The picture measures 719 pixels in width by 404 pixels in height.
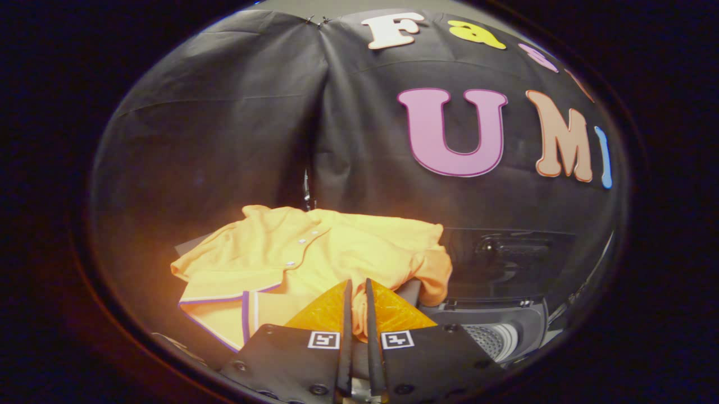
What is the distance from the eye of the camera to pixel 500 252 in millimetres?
273

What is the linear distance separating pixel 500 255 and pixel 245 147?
2.159 ft

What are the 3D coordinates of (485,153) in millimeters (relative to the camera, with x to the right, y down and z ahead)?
(319, -169, 389)

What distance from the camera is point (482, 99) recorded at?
0.319m

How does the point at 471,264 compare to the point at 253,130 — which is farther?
the point at 253,130

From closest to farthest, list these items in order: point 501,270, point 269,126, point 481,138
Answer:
point 501,270 < point 481,138 < point 269,126

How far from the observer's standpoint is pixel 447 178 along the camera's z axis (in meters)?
0.481

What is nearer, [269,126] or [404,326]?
[404,326]

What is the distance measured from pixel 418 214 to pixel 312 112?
50.1 centimetres

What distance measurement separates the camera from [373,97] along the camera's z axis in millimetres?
473

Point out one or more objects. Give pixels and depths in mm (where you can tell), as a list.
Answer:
- orange shirt (314, 252)
- black cloth wall (224, 129): 331 mm
- washing machine (494, 331)

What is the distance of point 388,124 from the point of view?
0.495m

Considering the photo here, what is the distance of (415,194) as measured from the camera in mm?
548

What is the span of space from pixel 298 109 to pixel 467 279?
2.222ft

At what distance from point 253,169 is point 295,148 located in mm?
148

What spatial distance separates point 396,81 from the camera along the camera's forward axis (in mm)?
417

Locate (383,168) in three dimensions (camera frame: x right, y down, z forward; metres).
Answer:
(0.062, -0.146, 0.562)

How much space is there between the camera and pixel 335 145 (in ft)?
1.816
